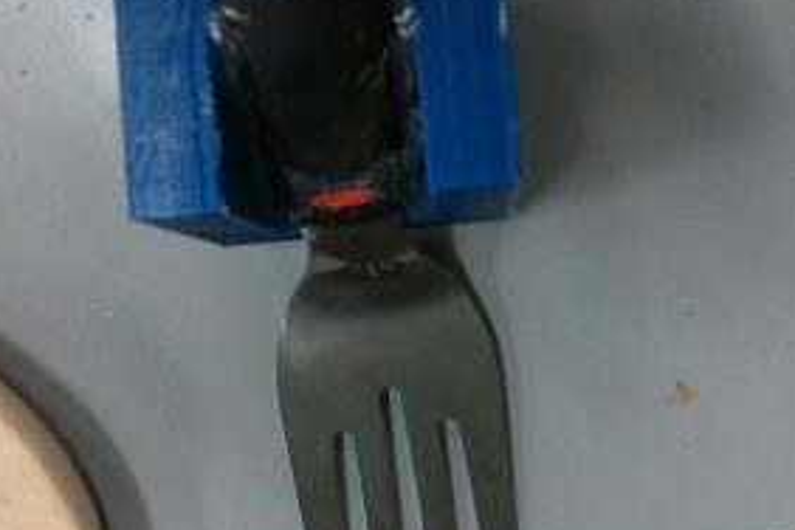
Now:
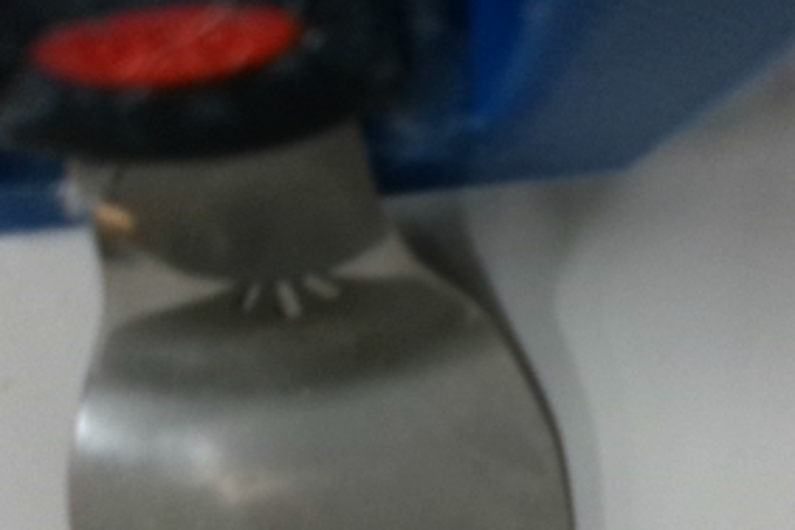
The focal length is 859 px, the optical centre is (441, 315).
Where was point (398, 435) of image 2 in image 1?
[424, 337]
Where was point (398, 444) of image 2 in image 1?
[424, 341]
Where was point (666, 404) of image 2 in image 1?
[553, 323]
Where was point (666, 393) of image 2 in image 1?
[553, 317]
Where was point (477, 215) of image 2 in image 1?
[458, 233]
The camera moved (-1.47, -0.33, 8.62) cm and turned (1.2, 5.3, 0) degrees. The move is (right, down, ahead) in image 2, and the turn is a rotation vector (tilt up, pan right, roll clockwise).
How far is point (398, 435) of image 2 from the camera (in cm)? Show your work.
Same point in image 1: (424, 337)
Lens distortion: small
With the camera's turn undone = (424, 337) rotated by (-1.2, -5.3, 0) degrees = (344, 355)
Disparity in y = 355 - 435 = -80 px
Pixels from centre = 355 - 315 = 40 px
Depth = (focal length · move down - pixels from centre · move ahead) / disparity = (859 · (-0.33) - 40 · 8.62) / (-80) = (-283.47 - 344.8) / (-80) = -628.27 / (-80) = 7.9 cm
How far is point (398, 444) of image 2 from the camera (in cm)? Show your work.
Same point in image 1: (424, 341)
Lens distortion: small
With the camera's turn undone = (424, 341) rotated by (-1.2, -5.3, 0) degrees = (344, 359)
Disparity in y = 359 - 444 = -85 px
Pixels from centre = 359 - 315 = 44 px
Depth = (focal length · move down - pixels from centre · move ahead) / disparity = (859 · (-0.33) - 44 · 8.62) / (-85) = (-283.47 - 379.28) / (-85) = -662.75 / (-85) = 7.8 cm
